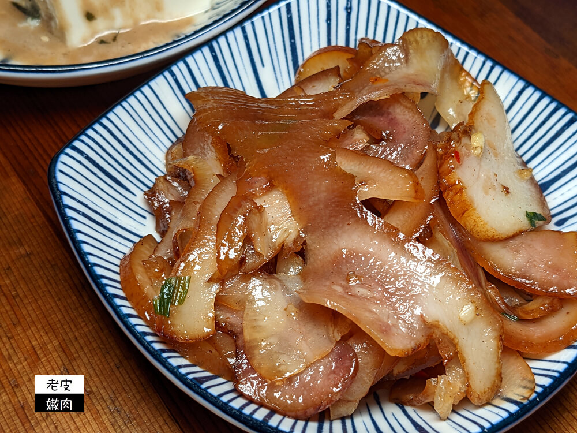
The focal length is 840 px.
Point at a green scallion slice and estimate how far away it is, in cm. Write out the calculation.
Pixel: (164, 297)
Edges: (160, 314), (171, 276)
Span in pixels = sqrt((171 - 160)^2 + (314 - 276)^2) = 40 px
Real span ≈ 1.1 cm
Distance from the camera = focal length * real span / span in pixels = 840 * 1.1 / 40 = 23.1 cm
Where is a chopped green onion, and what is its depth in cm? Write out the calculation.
Pixel: (171, 294)
Edges: (156, 313), (186, 276)
Span in pixels = sqrt((186 - 156)^2 + (313 - 276)^2) = 48 px
Real span ≈ 1.4 cm
Distance from the camera = focal length * real span / span in pixels = 840 * 1.4 / 48 = 24.5 cm
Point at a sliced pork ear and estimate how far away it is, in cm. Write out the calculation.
Pixel: (368, 254)
Edges: (232, 120), (495, 388)
Span in pixels = sqrt((495 - 232)^2 + (388 - 120)^2) = 375 px
Real span ≈ 10.7 cm
Distance from the camera = focal length * real span / span in pixels = 840 * 10.7 / 375 = 24.0 cm
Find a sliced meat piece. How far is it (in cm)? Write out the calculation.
Pixel: (489, 175)
Edges: (482, 83), (506, 236)
Span in pixels = sqrt((506 - 482)^2 + (236 - 83)^2) = 155 px
Real span ≈ 4.9 cm
Distance from the camera = focal length * real span / span in pixels = 840 * 4.9 / 155 = 26.6 cm
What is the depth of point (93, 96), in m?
0.354
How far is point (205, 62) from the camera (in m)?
0.316
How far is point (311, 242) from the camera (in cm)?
24.3
